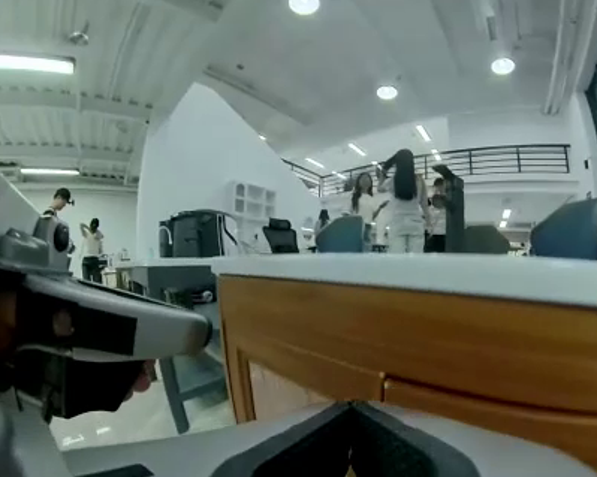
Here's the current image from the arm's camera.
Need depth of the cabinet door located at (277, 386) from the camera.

25.9 cm

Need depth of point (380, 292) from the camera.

16.2 cm

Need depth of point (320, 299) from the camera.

20.5 cm

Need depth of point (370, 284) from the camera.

16.9 cm

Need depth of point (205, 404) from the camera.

101.7 cm

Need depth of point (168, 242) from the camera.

261.4 cm

